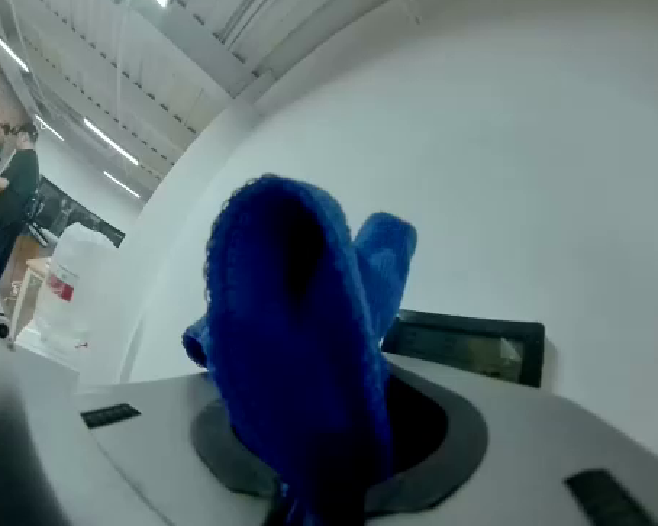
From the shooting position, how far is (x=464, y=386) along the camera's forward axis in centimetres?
6.3

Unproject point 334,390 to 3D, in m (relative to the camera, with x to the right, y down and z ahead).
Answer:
(0.001, 0.039, 0.063)

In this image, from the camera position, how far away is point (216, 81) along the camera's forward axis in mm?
1341

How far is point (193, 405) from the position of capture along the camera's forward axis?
59 mm

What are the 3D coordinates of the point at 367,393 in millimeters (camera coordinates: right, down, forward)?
(11, 39, 60)

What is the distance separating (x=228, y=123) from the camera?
4.413 feet

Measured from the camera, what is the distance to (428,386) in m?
0.07

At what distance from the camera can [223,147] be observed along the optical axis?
53.09 inches

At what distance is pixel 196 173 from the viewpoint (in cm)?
126.2

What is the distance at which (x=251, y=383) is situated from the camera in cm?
5.6

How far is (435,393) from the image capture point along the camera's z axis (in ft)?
0.21

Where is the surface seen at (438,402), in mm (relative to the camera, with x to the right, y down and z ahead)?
(33, 45, 58)
